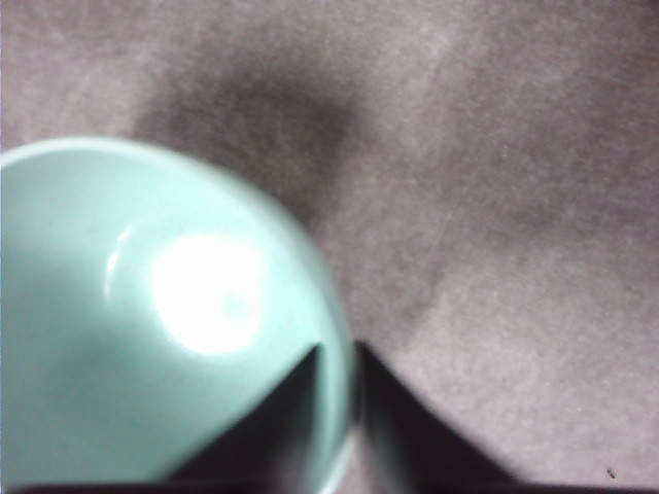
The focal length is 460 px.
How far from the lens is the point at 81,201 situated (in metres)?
0.13

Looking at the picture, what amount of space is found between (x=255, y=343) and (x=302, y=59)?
0.301ft

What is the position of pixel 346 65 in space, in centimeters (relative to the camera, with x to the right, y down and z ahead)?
(0.3, -5.5, 14.2)

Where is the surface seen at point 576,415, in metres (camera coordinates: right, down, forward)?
(0.081, 0.058, 0.159)

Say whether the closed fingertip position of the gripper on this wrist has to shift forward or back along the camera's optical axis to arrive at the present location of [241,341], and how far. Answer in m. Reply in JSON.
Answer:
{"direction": "forward", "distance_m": 0.032}

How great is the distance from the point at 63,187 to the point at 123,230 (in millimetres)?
25

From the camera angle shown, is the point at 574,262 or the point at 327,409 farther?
the point at 574,262

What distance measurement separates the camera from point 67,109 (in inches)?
6.33

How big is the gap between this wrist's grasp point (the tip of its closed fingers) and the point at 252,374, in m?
0.04

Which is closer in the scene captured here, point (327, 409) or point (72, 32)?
point (327, 409)

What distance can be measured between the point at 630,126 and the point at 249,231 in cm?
11.5

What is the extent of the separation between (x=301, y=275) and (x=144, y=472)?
0.272 feet

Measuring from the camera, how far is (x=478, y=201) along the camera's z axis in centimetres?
14.6

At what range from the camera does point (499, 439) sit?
166 millimetres

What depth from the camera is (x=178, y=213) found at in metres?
0.14

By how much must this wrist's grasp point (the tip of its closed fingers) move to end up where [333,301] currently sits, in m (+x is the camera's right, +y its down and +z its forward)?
(-0.002, -0.014, 0.006)

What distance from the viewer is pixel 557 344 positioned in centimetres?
15.4

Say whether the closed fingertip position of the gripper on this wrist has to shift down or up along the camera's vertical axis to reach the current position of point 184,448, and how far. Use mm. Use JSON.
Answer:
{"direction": "down", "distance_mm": 35}

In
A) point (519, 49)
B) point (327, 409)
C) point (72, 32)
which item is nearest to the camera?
point (327, 409)

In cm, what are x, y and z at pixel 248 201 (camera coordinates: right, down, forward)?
(-2.3, -1.1, 11.9)

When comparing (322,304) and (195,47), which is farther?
(195,47)

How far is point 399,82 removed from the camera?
0.14 meters

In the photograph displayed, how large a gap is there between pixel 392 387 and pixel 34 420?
0.357ft

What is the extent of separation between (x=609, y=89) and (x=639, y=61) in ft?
0.03

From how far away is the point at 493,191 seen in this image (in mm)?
145

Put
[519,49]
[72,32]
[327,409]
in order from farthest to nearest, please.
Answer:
[72,32], [519,49], [327,409]

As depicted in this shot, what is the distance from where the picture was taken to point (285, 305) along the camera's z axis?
14.4cm
